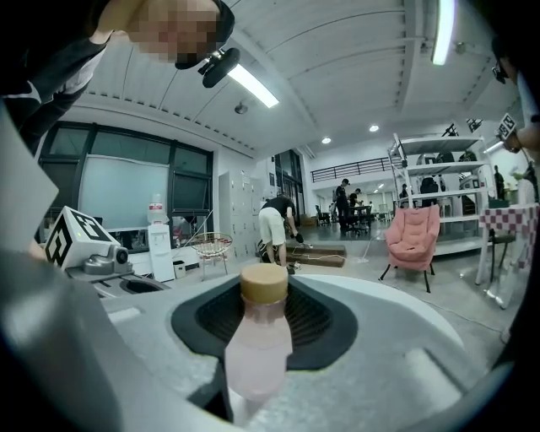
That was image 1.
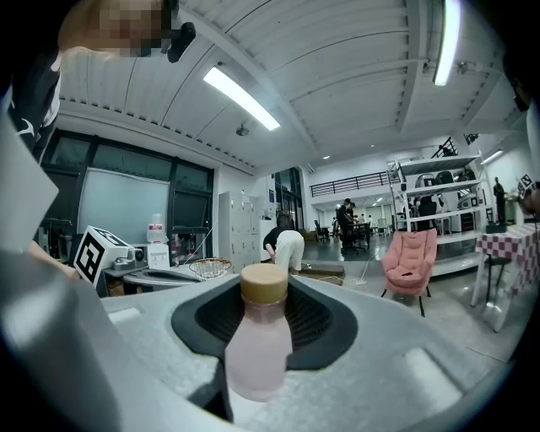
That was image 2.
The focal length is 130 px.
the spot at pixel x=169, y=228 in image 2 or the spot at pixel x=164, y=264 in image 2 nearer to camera the spot at pixel x=164, y=264 in image 2
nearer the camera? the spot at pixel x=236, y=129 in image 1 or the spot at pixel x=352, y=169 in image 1 the spot at pixel x=236, y=129 in image 1
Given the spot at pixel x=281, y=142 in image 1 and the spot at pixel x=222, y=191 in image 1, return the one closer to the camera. the spot at pixel x=222, y=191 in image 1
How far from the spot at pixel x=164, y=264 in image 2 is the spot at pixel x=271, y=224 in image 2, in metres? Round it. 2.4 m
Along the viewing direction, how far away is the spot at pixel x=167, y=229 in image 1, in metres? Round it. 1.6 m
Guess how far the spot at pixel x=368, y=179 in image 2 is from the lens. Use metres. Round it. 5.0 m
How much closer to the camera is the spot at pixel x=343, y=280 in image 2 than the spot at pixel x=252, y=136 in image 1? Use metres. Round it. 0.9 m
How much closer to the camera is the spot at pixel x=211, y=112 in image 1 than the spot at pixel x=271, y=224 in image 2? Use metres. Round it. 1.4 m
